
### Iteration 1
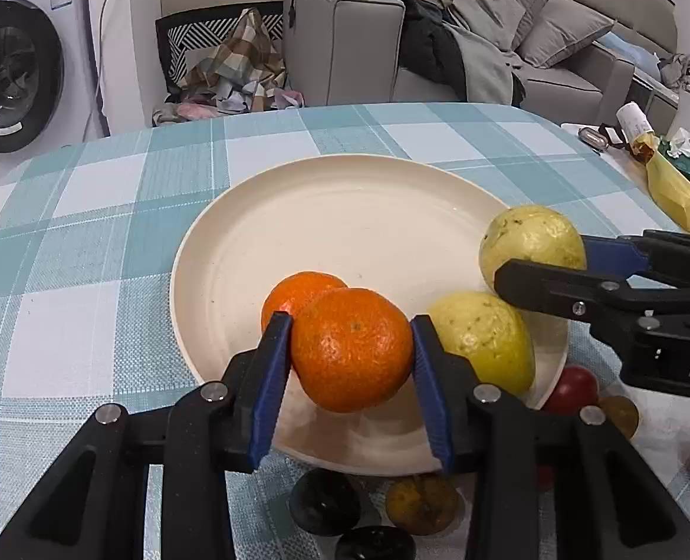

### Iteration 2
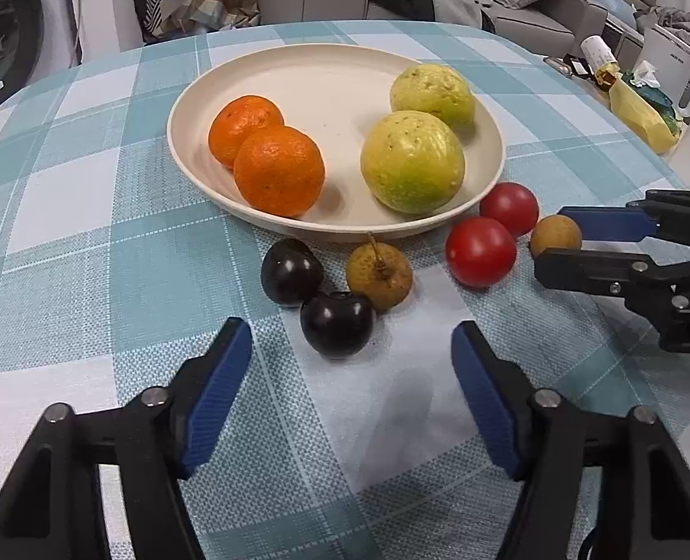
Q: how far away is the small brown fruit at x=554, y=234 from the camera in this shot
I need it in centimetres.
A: 18.9 cm.
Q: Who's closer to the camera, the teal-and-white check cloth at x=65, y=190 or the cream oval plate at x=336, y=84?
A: It's the teal-and-white check cloth.
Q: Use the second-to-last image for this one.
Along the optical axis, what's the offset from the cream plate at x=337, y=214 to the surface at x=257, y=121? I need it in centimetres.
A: That's about 12.0 cm.
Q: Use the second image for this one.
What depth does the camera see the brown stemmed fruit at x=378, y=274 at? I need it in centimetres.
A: I'd estimate 16.7 cm.
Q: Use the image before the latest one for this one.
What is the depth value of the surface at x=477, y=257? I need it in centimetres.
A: Roughly 24.4 cm from the viewpoint.
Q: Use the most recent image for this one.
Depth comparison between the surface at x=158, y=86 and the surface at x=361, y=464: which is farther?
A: The farther one is the surface at x=158, y=86.
